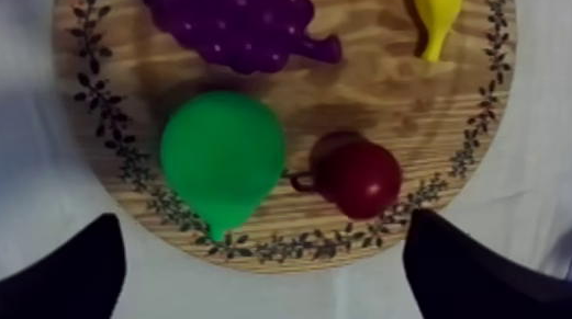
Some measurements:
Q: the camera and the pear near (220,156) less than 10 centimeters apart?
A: No
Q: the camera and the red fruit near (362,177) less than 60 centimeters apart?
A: Yes
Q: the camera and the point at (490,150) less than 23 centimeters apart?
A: No
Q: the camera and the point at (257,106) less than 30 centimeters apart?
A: Yes
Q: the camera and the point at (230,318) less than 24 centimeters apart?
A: No
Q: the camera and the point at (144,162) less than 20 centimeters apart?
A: No
